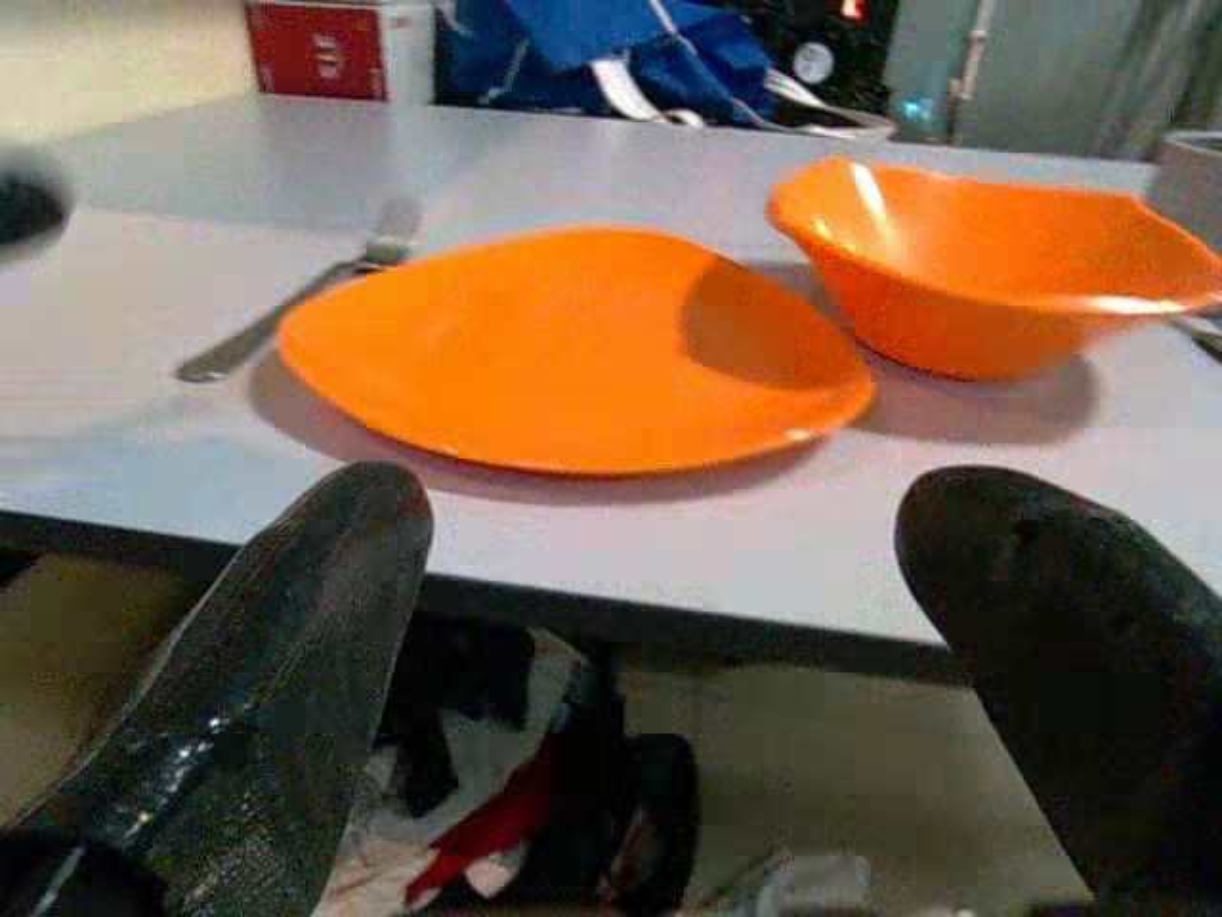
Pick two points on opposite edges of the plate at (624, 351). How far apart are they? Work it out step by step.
True span ≈ 21.6 cm
Opposite edges: (281, 351), (856, 351)
Apparent span = 856 − 281 = 575 px
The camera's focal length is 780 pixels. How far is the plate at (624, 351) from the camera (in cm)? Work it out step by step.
Distance = focal length × true span ÷ apparent span = 780 × 21.6 ÷ 575 = 29.3 cm
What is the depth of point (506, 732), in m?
0.721
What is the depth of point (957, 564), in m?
0.088
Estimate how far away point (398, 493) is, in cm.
9.0
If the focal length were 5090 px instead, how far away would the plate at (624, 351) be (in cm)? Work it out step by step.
Distance = focal length × true span ÷ apparent span = 5090 × 21.6 ÷ 575 = 191.2 cm
